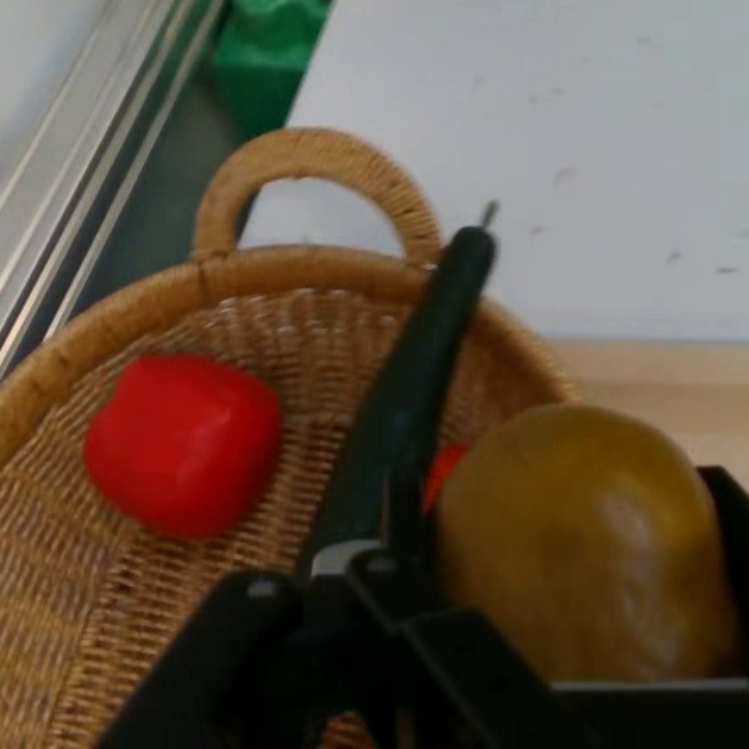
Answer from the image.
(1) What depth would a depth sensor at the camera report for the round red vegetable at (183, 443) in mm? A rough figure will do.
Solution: 390
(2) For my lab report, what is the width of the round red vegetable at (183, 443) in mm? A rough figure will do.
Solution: 73
